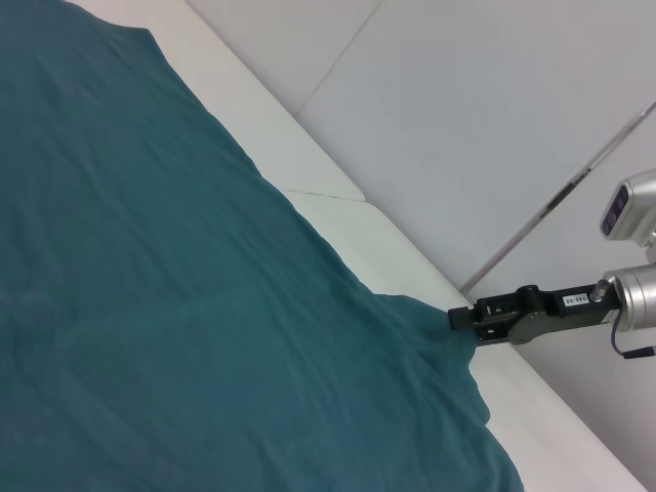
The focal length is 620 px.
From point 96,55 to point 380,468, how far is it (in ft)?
1.534

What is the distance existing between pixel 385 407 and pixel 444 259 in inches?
16.40

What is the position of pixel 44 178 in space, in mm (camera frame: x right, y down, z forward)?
(-179, -46, 408)

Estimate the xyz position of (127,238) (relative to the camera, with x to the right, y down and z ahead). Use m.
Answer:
(-0.129, -0.008, 0.418)

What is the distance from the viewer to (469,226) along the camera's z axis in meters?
0.839

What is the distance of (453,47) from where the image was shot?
33.09 inches

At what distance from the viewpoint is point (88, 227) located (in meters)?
0.401

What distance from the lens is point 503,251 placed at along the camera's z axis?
81.5cm

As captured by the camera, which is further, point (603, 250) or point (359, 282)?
point (603, 250)

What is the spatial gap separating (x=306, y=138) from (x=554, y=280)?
1.292ft

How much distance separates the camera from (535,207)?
0.793 meters

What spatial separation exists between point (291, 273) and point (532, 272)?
0.390 metres

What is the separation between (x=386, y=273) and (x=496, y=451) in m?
0.249

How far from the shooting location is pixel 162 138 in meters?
0.575

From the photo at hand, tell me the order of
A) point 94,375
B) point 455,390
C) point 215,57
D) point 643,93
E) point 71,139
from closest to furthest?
point 94,375 < point 71,139 < point 455,390 < point 643,93 < point 215,57

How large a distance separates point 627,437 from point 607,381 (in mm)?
69

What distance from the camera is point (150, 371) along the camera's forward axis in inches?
13.28

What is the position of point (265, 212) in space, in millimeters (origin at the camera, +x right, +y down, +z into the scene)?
(-53, -36, 600)

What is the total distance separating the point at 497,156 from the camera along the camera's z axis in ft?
2.684

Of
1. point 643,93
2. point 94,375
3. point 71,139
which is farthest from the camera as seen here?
point 643,93

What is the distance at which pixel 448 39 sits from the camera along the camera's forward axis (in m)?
0.844

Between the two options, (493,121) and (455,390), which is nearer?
(455,390)

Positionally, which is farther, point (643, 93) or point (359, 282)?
point (643, 93)
